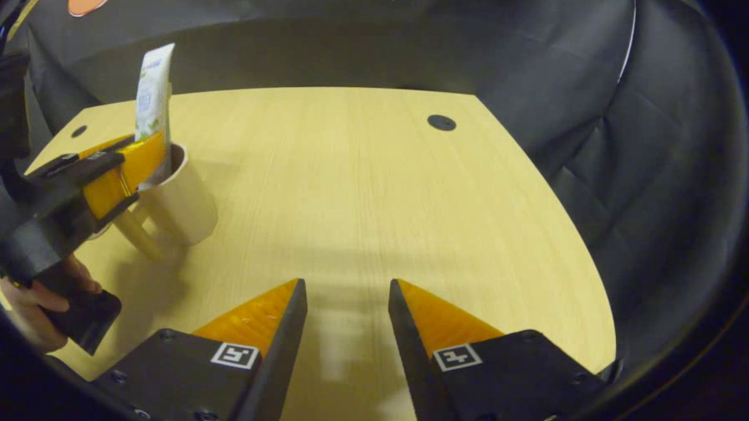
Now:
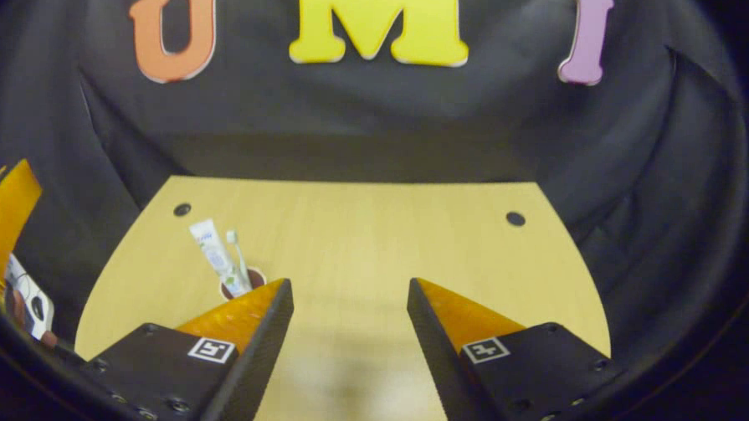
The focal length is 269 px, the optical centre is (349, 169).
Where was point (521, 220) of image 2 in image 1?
[450, 124]
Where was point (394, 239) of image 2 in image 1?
[263, 136]
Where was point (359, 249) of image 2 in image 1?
[217, 147]
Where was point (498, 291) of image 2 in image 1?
[401, 201]
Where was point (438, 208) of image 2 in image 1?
[331, 108]
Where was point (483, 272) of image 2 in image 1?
[378, 174]
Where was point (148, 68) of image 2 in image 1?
[74, 7]
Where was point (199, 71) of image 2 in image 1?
out of view
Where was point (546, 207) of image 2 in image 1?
[488, 119]
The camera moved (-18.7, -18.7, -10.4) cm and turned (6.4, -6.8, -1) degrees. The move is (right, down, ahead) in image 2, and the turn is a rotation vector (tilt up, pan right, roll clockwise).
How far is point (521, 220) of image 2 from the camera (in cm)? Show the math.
Match in image 1: (450, 124)
Lens distortion: too large to triangulate
Depth by eye ≈ 57.0 cm
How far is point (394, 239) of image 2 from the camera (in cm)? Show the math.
Match in image 1: (263, 136)
Lens distortion: too large to triangulate
Depth by eye ≈ 55.3 cm
